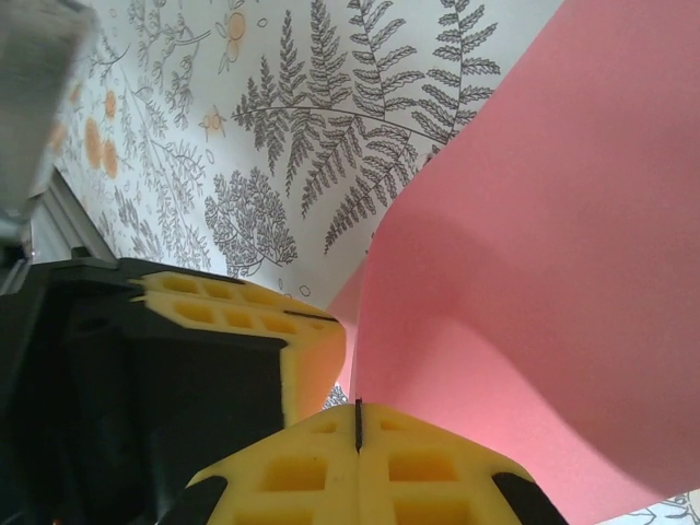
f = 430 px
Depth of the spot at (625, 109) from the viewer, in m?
0.088 metres.
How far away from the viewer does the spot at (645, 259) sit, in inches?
3.5 inches.
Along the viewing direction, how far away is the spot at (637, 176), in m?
0.088 metres.
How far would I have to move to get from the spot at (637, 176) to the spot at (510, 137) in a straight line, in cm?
3.0 centimetres.
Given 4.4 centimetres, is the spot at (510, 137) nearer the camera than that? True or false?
False.
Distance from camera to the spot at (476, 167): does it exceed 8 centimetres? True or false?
True.
